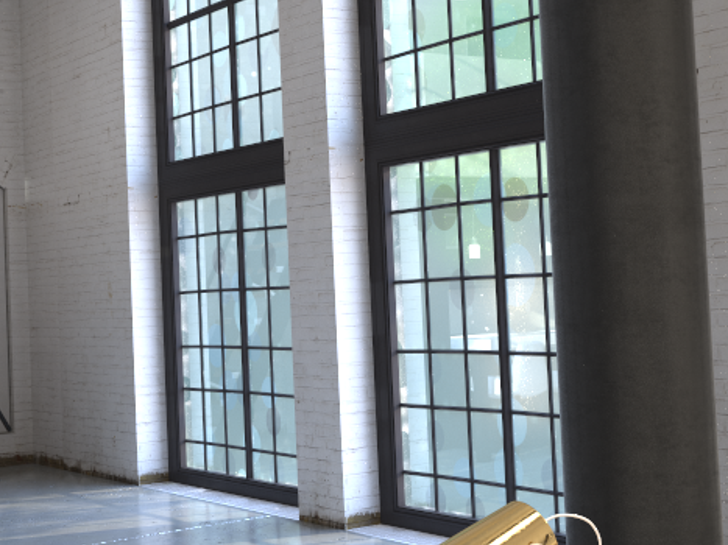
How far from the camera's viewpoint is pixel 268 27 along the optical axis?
32.0ft

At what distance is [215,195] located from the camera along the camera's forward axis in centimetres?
1040

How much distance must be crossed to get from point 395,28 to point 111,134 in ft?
12.0

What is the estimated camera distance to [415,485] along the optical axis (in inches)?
331

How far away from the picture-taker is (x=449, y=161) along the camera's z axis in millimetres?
8005

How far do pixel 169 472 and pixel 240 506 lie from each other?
1.62 metres

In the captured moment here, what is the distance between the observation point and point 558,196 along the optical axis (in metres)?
4.58

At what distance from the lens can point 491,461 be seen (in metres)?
7.77

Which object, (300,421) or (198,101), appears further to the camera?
(198,101)

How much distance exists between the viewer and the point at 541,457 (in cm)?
740

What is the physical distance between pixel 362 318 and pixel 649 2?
14.6 ft

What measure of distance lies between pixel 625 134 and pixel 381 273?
421cm

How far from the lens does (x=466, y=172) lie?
7.87 meters

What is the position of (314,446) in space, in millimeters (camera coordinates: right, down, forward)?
(-305, 1084, 8772)

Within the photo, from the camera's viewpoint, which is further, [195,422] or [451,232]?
[195,422]

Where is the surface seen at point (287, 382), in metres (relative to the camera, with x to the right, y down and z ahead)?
(-0.52, 0.76, 9.68)

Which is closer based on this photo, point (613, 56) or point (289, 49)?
point (613, 56)

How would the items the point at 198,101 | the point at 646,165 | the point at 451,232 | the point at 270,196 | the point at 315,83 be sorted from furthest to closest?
the point at 198,101
the point at 270,196
the point at 315,83
the point at 451,232
the point at 646,165

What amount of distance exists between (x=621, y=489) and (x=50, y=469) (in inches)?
345

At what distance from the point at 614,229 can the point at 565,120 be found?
1.33 ft

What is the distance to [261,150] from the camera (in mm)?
9764

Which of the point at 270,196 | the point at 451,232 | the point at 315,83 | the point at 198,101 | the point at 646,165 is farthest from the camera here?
the point at 198,101

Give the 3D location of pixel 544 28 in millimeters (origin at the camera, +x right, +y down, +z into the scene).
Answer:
(612, -827, 4625)
